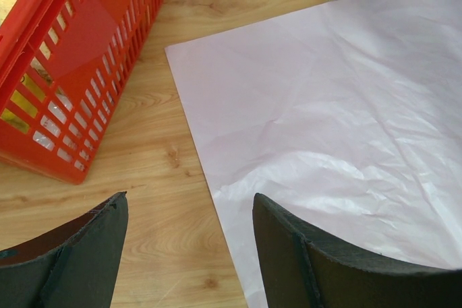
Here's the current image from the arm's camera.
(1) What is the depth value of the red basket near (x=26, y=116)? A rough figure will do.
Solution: 0.23 meters
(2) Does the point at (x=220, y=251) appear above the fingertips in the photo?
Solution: no
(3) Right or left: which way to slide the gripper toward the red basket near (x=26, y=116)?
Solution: left
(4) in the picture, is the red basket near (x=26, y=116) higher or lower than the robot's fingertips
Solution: higher
